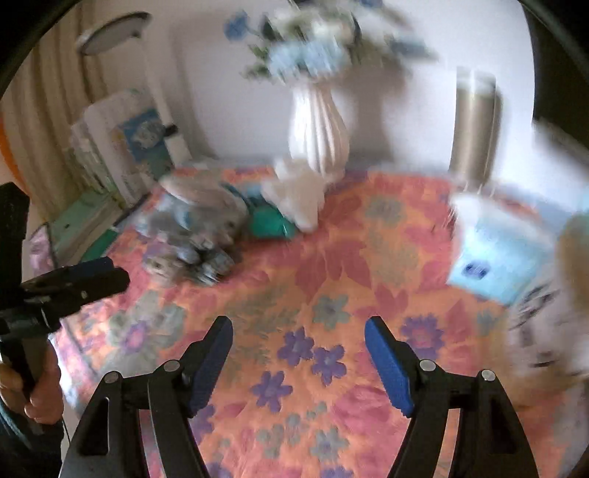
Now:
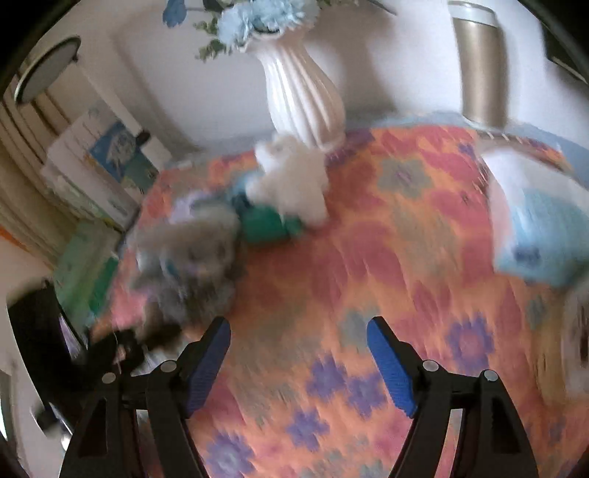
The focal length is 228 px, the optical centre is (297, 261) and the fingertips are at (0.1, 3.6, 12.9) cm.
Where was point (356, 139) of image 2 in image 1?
[353, 176]
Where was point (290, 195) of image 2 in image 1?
[294, 204]
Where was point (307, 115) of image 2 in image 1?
[318, 147]
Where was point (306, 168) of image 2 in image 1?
[311, 186]
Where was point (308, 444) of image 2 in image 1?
[270, 405]
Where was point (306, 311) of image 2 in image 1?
[287, 294]
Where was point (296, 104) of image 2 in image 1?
[312, 137]
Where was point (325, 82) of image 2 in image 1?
[340, 124]
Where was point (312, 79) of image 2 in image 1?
[330, 119]
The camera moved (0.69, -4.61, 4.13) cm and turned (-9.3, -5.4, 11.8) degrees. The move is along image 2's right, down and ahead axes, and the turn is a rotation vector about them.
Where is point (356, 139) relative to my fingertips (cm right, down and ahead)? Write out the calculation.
In image 1: (353, 176)
Lens distortion: too large to triangulate
Depth ≈ 27.1 cm
Right of the camera ≈ 8.0 cm
Down from the camera ≈ -16.7 cm
Offset = (right, down, depth) - fingertips = (8.0, -16.7, 27.1) - (0.1, 3.6, 12.9) = (7.9, -20.3, 14.2) cm
Between the fingers? no
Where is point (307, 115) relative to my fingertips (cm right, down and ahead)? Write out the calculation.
In image 1: (318, 147)
Lens distortion: too large to triangulate
Depth ≈ 22.2 cm
Right of the camera ≈ 1.1 cm
Down from the camera ≈ -16.7 cm
Offset = (right, down, depth) - fingertips = (1.1, -16.7, 22.2) - (0.1, 3.6, 12.9) = (1.0, -20.3, 9.3) cm
Between the fingers? no
